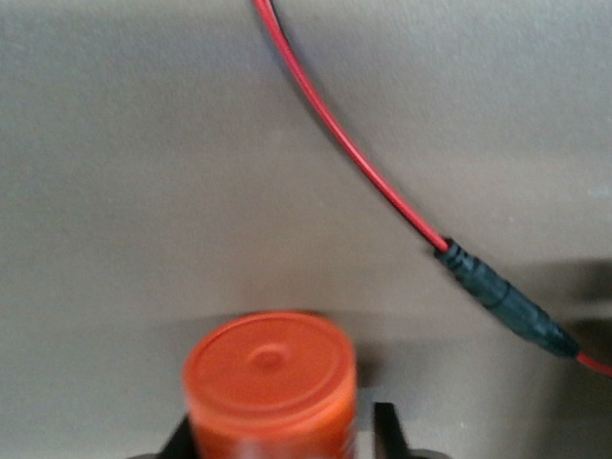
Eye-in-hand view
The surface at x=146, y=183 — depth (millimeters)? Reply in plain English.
Looking through the camera, the surface at x=146, y=183 is about 125 mm away.
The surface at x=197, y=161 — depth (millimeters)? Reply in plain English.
Looking through the camera, the surface at x=197, y=161 is about 123 mm away.
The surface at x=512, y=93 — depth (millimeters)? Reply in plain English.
Looking through the camera, the surface at x=512, y=93 is about 115 mm away.
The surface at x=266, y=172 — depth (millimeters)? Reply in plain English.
Looking through the camera, the surface at x=266, y=172 is about 124 mm away.
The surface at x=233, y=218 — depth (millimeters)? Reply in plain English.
Looking through the camera, the surface at x=233, y=218 is about 130 mm away.
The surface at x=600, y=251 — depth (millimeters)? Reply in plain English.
Looking through the camera, the surface at x=600, y=251 is about 133 mm away.
